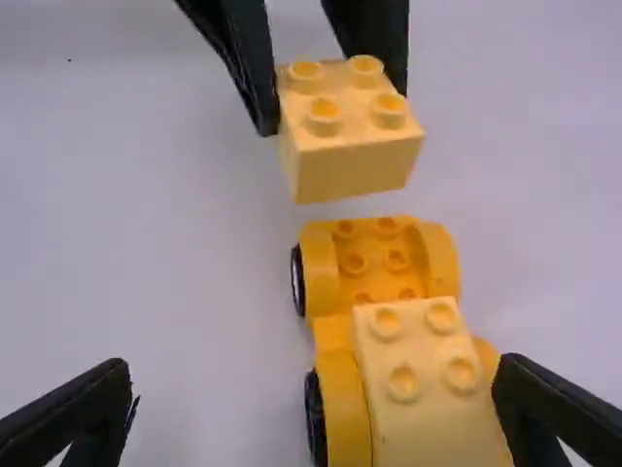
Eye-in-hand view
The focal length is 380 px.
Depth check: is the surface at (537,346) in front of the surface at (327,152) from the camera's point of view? no
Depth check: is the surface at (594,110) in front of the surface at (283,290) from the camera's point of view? no
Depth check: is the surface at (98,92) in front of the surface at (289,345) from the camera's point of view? no
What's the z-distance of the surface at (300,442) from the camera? ~12.6 cm
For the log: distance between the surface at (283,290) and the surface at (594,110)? ~24.3 cm
